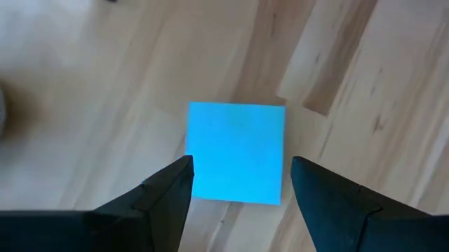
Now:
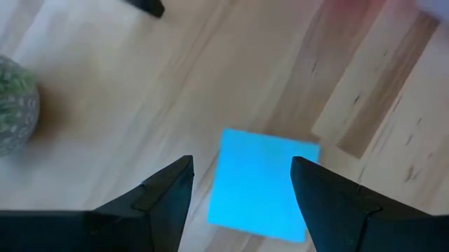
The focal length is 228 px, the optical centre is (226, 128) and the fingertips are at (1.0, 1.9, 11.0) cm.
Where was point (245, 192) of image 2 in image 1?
[218, 162]
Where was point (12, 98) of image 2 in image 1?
out of view
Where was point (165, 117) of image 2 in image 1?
[133, 99]
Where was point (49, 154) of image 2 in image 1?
[22, 151]
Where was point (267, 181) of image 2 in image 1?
[238, 148]
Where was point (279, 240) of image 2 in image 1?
[256, 204]
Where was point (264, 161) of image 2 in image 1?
[233, 129]
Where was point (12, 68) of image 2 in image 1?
out of view
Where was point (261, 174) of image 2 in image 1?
[232, 142]
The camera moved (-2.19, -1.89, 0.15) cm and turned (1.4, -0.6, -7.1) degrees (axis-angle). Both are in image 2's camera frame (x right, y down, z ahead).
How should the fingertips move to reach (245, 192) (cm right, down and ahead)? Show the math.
In image 1: (218, 162)
Lens distortion: small
Corrected for the turn = (218, 162) rotated by (-1.4, 0.6, 7.1) degrees = (216, 167)
Parallax in x = 216 - 245 = -29 px
Pixels from centre = 216 - 226 = -10 px
Depth = (focal length · move right - pixels from centre · move ahead) / parallax = (228 · (-2.19) - (-10) · 0.15) / (-29) = (-499.32 - (-1.5)) / (-29) = -497.82 / (-29) = 17.2 cm
Right of the camera = (x - centre x) · depth / focal length = (245 - 226) · 17.2 / 228 = 1.4 cm
Down from the camera = (y - centre y) · depth / focal length = (192 - 128) · 17.2 / 228 = 4.8 cm
From the fingertips = (right, down, depth) - fingertips = (1.4, 4.8, 17.2) - (1.0, 1.9, 11.0) = (0.4, 2.9, 6.2) cm
If I closed now, would that point be between the fingertips? no
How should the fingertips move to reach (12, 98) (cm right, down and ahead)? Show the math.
In image 1: out of view, so can't triangulate
Depth ≈ 15.8 cm
Right of the camera ≈ -15.0 cm
Down from the camera ≈ -2.1 cm
From the fingertips = (right, down, depth) - fingertips = (-15.0, -2.1, 15.8) - (1.0, 1.9, 11.0) = (-16.0, -4.0, 4.8) cm
If I closed now, would that point be between the fingertips? no
